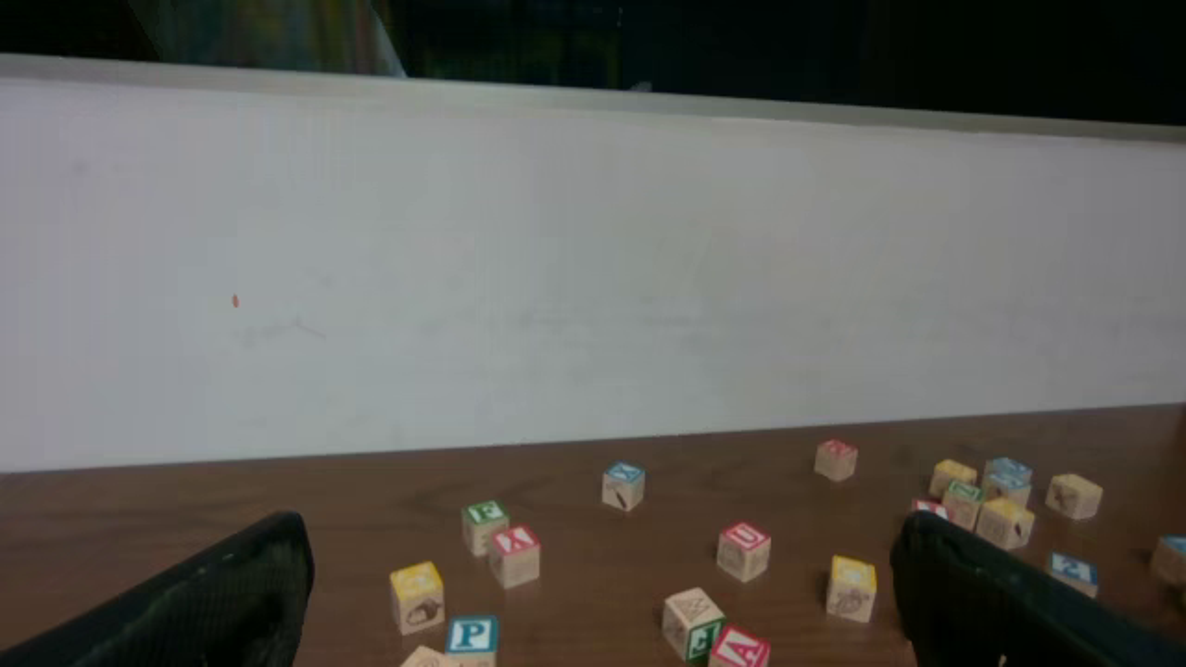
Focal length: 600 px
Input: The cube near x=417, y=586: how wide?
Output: Approx. 0.032 metres
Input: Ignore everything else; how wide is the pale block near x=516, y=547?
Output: Approx. 0.041 metres
